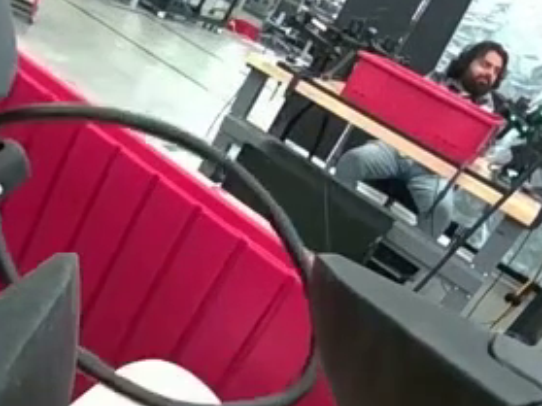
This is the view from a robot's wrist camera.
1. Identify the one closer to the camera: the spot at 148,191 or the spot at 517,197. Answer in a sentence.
That's the spot at 148,191.
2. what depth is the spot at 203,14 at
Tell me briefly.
About 20.6 ft.
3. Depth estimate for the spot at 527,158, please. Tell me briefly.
About 8.9 ft.
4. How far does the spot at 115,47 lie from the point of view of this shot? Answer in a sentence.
The spot at 115,47 sits about 15.8 ft away.
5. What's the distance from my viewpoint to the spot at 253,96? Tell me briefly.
Roughly 8.6 ft.
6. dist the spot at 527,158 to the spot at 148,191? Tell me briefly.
8.4 ft
